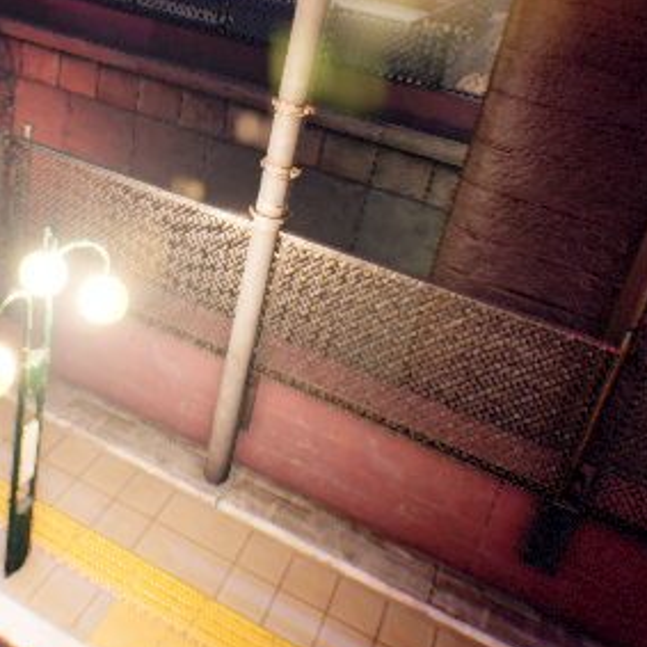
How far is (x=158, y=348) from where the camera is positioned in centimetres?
613

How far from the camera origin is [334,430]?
5.92 m

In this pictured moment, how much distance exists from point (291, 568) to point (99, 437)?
1848mm

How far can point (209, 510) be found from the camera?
5.95m

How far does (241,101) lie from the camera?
625 inches

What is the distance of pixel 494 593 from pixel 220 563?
1986mm

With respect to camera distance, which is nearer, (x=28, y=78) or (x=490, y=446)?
(x=490, y=446)

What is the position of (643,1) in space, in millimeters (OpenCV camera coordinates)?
(2274, -2336, 5249)

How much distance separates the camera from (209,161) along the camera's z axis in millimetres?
17035

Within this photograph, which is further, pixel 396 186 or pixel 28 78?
pixel 28 78

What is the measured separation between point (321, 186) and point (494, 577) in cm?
1159

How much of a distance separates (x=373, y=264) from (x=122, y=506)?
8.75ft

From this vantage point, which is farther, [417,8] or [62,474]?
[417,8]

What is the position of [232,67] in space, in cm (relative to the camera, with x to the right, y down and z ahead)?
(-210, -591, 1593)

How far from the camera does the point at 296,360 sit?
606cm

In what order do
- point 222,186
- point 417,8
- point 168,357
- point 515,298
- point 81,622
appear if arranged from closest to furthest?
point 81,622 < point 168,357 < point 515,298 < point 222,186 < point 417,8

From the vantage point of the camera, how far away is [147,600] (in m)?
5.20

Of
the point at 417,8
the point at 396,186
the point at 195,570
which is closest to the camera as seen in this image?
the point at 195,570

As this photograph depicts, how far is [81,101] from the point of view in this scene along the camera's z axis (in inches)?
683

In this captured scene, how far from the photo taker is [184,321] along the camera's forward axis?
6.12 metres

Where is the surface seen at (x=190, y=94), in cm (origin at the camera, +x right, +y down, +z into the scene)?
(-313, -540, 1633)

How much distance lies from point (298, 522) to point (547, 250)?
116 inches

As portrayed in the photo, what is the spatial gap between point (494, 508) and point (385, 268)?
6.43 ft
